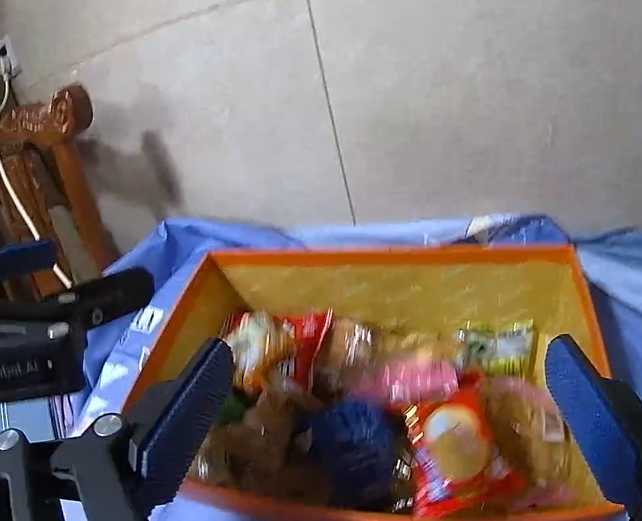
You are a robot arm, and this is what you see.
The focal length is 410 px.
the orange cardboard box at (388, 258) camera depth: 34.6 cm
point (431, 443) camera depth: 21.6 cm
point (360, 254) z distance from camera: 35.1 cm
point (512, 168) camera range: 39.0 cm
point (287, 164) depth from viewpoint: 49.7 cm
